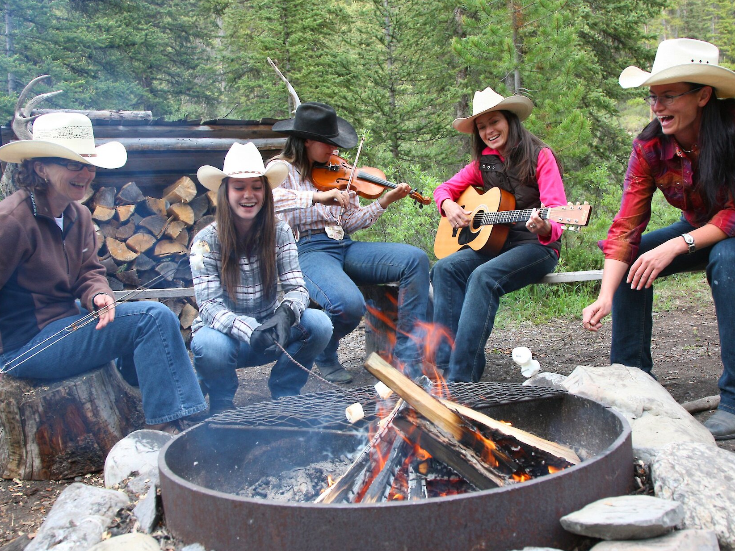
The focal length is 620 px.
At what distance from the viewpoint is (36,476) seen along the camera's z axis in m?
2.90

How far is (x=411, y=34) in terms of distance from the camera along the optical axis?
9666 mm

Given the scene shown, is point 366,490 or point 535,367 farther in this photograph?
point 535,367

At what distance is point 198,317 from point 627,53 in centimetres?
886

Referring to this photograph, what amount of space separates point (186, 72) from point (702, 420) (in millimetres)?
11423

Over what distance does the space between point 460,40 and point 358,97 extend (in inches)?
94.8

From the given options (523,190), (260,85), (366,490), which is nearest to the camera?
(366,490)

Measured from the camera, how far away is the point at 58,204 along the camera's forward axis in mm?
2983

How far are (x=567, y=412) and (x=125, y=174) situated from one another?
424 centimetres

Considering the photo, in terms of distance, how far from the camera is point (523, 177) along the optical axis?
383 centimetres

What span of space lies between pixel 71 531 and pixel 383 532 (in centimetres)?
103

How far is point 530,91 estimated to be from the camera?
6653mm

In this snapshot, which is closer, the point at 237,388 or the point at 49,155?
the point at 49,155

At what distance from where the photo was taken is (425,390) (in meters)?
2.26

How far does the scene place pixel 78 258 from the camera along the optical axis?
10.5 ft

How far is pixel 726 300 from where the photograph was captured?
275 centimetres

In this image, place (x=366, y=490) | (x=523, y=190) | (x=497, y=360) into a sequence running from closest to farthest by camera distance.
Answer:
(x=366, y=490)
(x=523, y=190)
(x=497, y=360)

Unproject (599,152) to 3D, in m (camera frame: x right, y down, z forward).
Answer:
(3.26, -1.72, 8.58)

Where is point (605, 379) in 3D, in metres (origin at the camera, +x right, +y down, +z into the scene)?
(1.08, 0.47, 2.77)

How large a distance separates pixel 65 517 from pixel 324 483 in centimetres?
85

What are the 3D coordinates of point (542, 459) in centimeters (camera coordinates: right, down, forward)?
(61, 64, 213)

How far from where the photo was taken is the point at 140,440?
2.66m
